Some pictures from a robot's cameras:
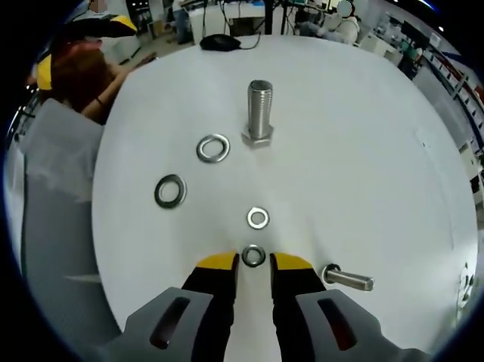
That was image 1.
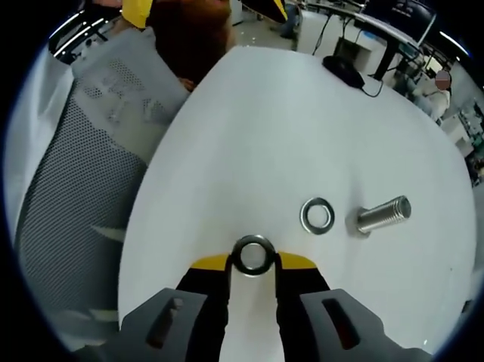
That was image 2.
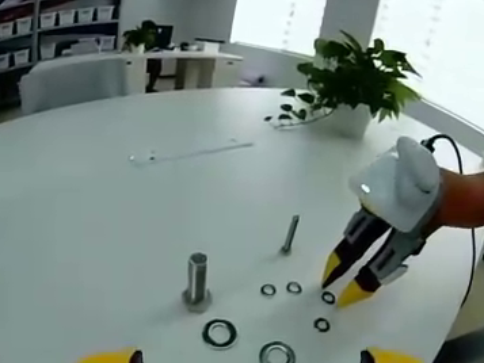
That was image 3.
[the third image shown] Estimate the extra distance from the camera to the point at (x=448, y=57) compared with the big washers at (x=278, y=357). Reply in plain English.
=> Just about 173.6 cm.
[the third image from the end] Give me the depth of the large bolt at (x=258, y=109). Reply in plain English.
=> Close to 12.0 cm.
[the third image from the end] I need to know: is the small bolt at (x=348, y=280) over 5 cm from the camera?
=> Yes
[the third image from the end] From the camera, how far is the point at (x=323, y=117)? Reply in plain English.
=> I'd estimate 17.8 cm.
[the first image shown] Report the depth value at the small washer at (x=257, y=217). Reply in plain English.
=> Maybe 13.5 cm.
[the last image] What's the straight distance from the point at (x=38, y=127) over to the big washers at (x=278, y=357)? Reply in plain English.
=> ~86.7 cm
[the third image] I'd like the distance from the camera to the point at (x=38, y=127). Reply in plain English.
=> Depth: 70.1 cm.
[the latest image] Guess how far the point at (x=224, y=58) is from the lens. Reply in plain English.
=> The point at (x=224, y=58) sits about 289.1 cm away.
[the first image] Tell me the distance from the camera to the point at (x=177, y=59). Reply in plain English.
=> Approximately 26.9 cm.
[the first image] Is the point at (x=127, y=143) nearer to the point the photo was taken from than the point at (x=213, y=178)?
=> No
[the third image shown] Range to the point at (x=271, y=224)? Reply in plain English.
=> Looks like 43.8 cm.
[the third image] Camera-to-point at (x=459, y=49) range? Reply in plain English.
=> It's 186.7 cm away.
